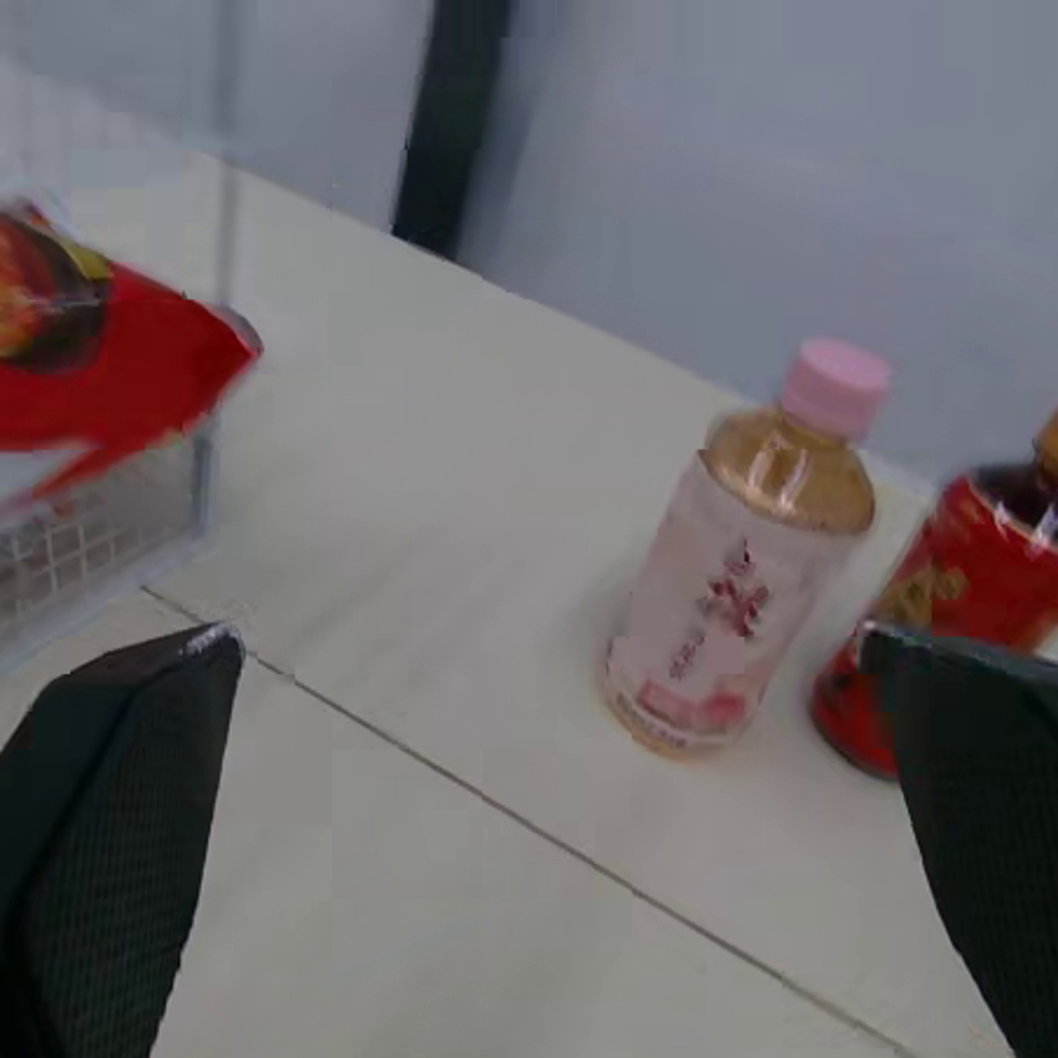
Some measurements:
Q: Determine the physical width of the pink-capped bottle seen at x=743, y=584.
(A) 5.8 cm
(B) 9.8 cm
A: A
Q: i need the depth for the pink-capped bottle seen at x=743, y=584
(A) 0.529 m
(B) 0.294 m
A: B
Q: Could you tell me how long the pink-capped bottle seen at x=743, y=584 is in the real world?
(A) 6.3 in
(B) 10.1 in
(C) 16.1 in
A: A
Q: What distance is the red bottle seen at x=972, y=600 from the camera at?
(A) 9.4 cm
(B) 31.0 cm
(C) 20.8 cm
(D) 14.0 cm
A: B
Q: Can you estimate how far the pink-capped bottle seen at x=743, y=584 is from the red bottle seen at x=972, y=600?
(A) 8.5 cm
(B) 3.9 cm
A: A
